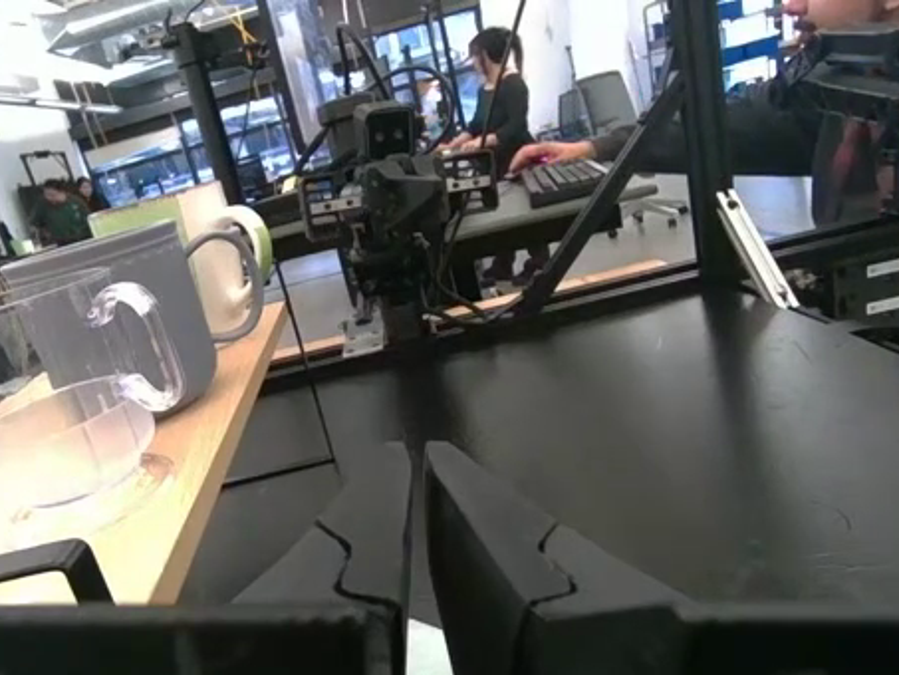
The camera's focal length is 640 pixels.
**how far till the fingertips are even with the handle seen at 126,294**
About 11.2 cm.

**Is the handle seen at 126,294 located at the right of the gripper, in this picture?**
No.

